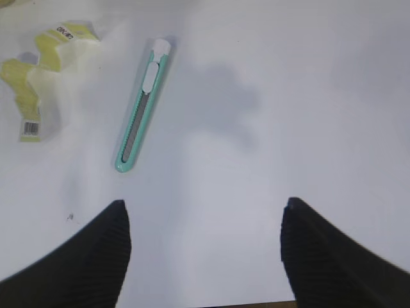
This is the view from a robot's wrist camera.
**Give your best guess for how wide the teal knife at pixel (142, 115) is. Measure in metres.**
around 0.016 metres

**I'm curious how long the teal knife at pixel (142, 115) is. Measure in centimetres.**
around 12.7 centimetres

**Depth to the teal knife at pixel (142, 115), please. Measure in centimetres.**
around 28.8 centimetres

